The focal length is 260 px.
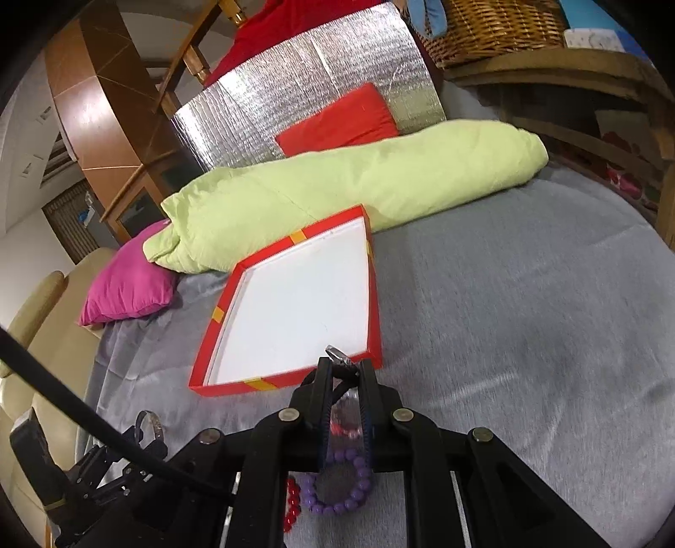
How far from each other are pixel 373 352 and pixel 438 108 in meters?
0.914

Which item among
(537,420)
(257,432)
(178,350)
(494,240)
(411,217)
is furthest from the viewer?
(178,350)

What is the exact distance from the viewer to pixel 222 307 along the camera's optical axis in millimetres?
406

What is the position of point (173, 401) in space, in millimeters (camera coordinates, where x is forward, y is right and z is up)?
(319, -264, -161)

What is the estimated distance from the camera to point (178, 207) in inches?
19.23

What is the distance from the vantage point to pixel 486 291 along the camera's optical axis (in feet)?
0.762

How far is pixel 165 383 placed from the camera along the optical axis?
1.180 feet

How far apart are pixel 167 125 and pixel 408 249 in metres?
1.210

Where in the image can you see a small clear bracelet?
[339,358]

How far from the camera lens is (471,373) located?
18.2cm

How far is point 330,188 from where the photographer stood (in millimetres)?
392

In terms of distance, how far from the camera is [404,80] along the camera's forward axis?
2.104 ft

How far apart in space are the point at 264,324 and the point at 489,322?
0.274 metres

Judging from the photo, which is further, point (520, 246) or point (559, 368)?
point (520, 246)

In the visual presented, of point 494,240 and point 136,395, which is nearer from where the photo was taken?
point 494,240

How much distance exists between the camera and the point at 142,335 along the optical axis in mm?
573

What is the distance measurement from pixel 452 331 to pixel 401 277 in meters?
0.101

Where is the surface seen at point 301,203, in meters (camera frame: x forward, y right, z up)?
(0.407, -0.068, 0.156)
